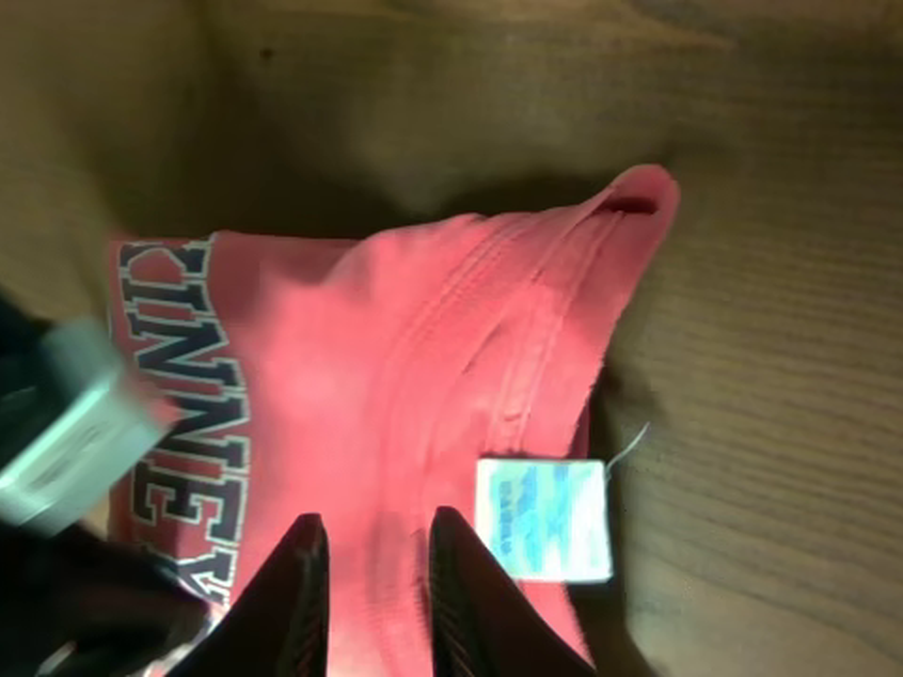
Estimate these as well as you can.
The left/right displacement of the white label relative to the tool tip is 4.4 centimeters to the right.
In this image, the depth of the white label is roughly 16.2 centimeters.
